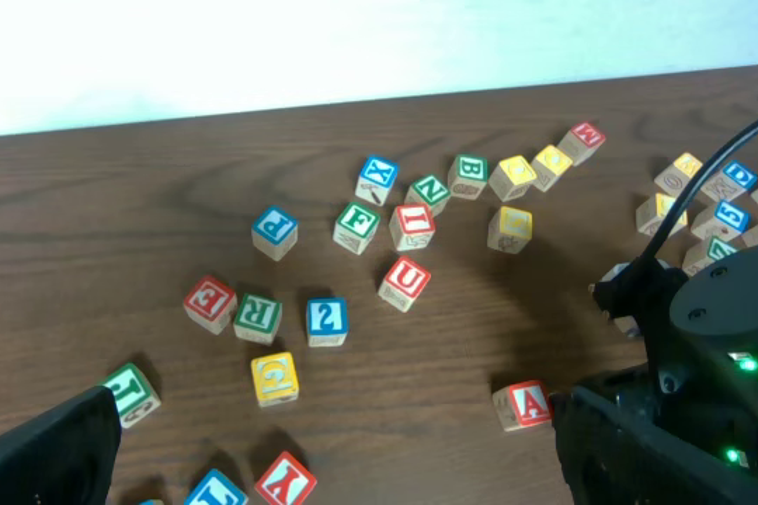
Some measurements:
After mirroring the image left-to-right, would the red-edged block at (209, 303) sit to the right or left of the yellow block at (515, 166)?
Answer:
right
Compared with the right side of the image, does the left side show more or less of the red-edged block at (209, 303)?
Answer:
more
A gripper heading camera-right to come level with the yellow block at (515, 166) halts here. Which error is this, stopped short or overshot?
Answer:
stopped short
